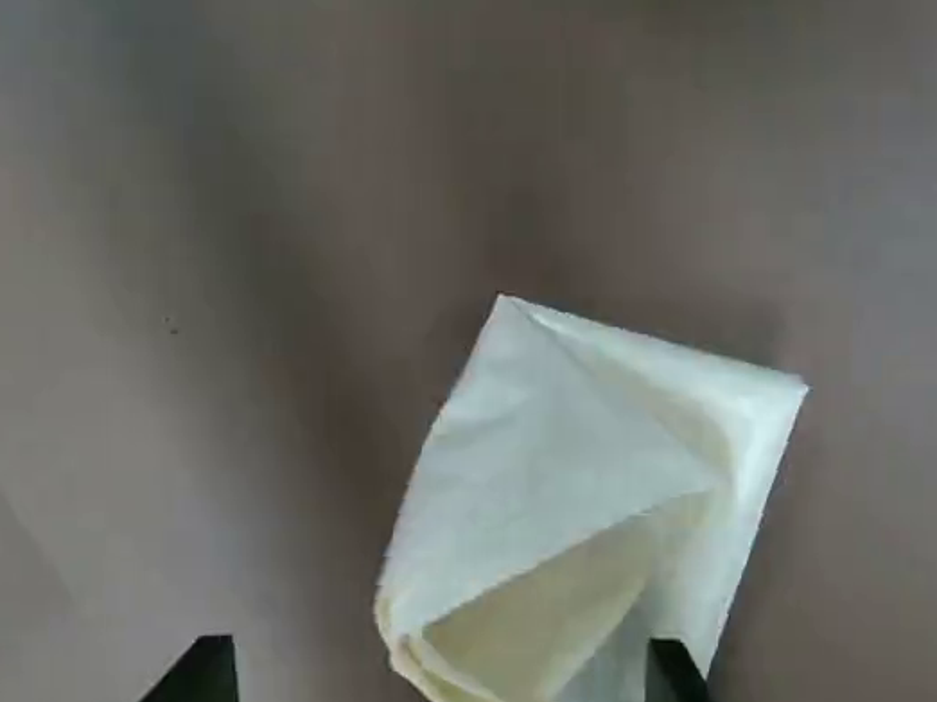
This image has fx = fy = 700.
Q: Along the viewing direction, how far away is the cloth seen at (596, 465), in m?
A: Roughly 0.384 m
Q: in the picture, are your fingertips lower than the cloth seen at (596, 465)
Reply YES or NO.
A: YES
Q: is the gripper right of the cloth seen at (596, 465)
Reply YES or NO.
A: NO
